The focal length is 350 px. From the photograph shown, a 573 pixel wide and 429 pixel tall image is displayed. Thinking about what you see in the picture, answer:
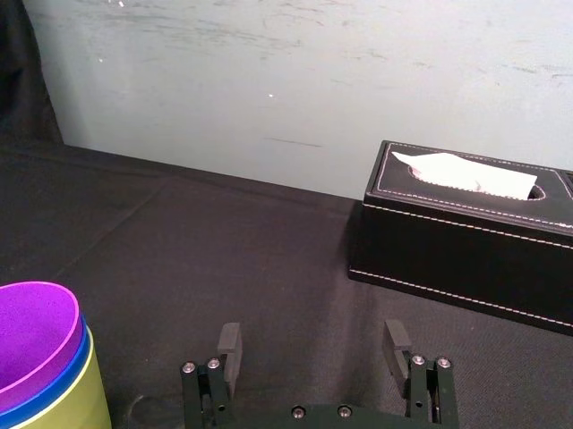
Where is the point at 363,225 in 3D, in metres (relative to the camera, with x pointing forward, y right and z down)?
(0.304, 0.063, 0.005)

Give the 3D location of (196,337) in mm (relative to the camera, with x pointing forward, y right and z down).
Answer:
(278, -74, 93)

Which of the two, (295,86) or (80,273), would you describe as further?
(295,86)

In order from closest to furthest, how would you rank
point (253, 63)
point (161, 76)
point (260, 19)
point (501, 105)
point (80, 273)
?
point (80, 273) < point (501, 105) < point (260, 19) < point (253, 63) < point (161, 76)

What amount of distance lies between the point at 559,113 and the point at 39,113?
97.2 centimetres

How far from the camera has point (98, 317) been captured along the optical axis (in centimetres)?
28.9

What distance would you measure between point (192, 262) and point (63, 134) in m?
0.795

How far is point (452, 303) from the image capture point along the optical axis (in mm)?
317

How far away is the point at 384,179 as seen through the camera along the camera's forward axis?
306mm

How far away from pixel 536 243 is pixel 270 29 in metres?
0.558

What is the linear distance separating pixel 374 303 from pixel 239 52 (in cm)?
55.4

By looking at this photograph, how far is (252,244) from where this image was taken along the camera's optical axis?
377 mm

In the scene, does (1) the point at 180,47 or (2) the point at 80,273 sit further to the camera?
(1) the point at 180,47

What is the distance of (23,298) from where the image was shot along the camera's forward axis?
0.176 metres

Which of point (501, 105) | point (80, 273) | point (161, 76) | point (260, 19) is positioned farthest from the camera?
point (161, 76)

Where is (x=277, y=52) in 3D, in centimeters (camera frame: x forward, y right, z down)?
(64.4, -2.2, -30.9)

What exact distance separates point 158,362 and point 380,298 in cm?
19.3

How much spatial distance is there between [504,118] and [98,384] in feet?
2.168

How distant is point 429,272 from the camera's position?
308mm

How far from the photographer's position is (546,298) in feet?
0.931

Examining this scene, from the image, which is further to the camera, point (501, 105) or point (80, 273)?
point (501, 105)

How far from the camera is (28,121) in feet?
2.408

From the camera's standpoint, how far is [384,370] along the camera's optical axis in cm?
26.2
